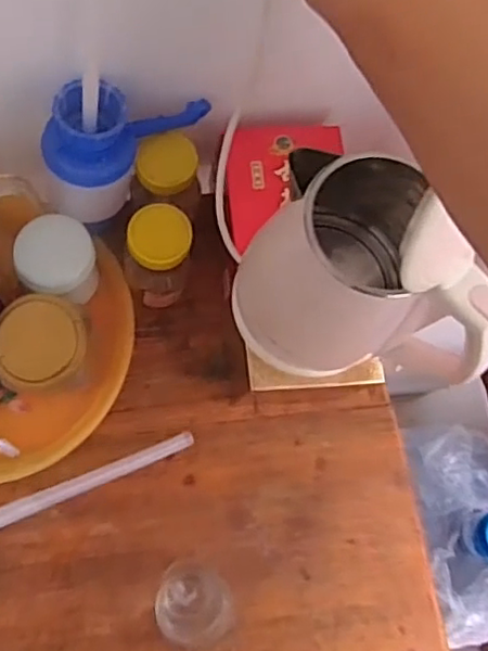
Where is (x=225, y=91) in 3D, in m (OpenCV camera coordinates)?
(-0.019, -0.238, 0.657)

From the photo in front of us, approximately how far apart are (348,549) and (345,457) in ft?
0.306

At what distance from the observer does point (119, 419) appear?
739 millimetres

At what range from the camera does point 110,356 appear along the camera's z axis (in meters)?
0.739

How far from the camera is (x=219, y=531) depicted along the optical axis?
0.748 meters

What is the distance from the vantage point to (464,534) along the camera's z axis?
2.881 ft

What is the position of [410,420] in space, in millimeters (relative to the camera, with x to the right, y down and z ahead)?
(308, 174, 1335)

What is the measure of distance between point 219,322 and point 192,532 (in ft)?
0.750

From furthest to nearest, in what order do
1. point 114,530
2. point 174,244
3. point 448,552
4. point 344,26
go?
point 448,552
point 114,530
point 174,244
point 344,26

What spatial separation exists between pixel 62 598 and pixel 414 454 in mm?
492

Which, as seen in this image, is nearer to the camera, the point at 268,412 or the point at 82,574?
the point at 82,574

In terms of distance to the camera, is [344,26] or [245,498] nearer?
[344,26]

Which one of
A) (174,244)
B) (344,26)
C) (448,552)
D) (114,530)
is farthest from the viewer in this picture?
(448,552)

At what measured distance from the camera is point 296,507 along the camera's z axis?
0.757 metres

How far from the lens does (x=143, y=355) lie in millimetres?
747

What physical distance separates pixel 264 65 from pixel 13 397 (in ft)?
1.449

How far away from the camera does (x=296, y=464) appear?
30.21 inches

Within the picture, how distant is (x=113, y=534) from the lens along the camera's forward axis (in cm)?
71.5

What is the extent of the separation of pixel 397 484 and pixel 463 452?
0.676 feet

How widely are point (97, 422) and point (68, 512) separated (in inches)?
3.84

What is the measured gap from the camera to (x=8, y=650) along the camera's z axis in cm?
67.2

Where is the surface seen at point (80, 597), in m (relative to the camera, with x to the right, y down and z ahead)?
(-0.169, 0.276, 0.693)
